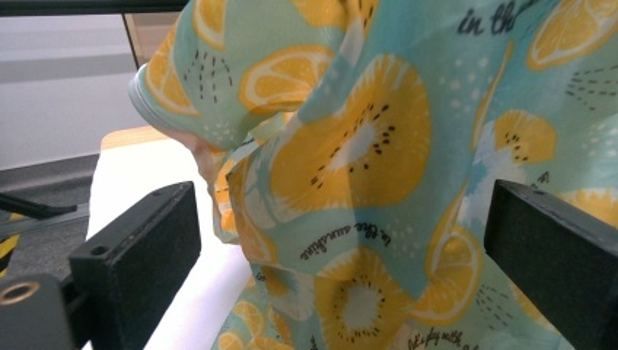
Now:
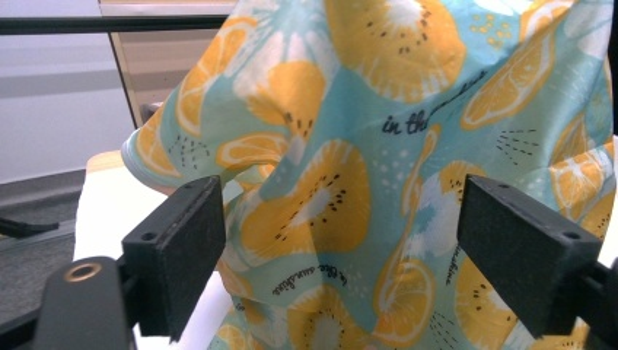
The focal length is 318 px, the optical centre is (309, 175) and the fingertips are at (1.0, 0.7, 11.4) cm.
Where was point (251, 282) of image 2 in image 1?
[276, 243]
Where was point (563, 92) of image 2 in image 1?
out of view
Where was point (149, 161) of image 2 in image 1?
[161, 96]
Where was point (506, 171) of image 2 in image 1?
[578, 119]
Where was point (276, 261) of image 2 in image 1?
[307, 217]
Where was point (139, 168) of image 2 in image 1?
[149, 107]
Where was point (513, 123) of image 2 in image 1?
[586, 63]
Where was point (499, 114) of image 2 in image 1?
[569, 54]
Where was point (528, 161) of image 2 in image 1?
[609, 103]
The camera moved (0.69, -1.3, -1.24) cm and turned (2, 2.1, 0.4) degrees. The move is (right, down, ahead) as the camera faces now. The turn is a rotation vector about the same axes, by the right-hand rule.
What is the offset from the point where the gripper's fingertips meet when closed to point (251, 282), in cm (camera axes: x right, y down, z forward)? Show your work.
In image 1: (276, 243)
Lens distortion: small
With the camera's turn undone = (276, 243) rotated by (-2, -2.1, -0.4) degrees = (264, 255)
Shift in y = 255 - 282 = -27 px
Pixels from centre = 255 - 175 = 80 px
Depth = (focal length · move down - pixels from centre · move ahead) / shift = (318 · (-1.3) - 80 · (-1.24)) / (-27) = (-413.4 - (-99.2)) / (-27) = -314.2 / (-27) = 11.6 cm
Right of the camera = (x - centre x) · depth / focal length = (251 - 309) · 11.6 / 318 = -2.1 cm
Down from the camera = (y - centre y) · depth / focal length = (282 - 175) · 11.6 / 318 = 3.9 cm
From the fingertips = (right, down, depth) - fingertips = (-2.1, 3.9, 11.6) - (1.0, 0.7, 11.4) = (-3.1, 3.2, 0.2) cm
Between the fingers? no
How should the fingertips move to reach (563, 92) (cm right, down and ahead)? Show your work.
In image 1: out of view, so can't triangulate
Estimated depth ≈ 12.4 cm
Right of the camera = (x - centre x) · depth / focal length = (563 - 309) · 12.4 / 318 = 9.9 cm
Down from the camera = (y - centre y) · depth / focal length = (92 - 175) · 12.4 / 318 = -3.2 cm
From the fingertips = (right, down, depth) - fingertips = (9.9, -3.2, 12.4) - (1.0, 0.7, 11.4) = (8.9, -3.9, 1.0) cm
Between the fingers? no
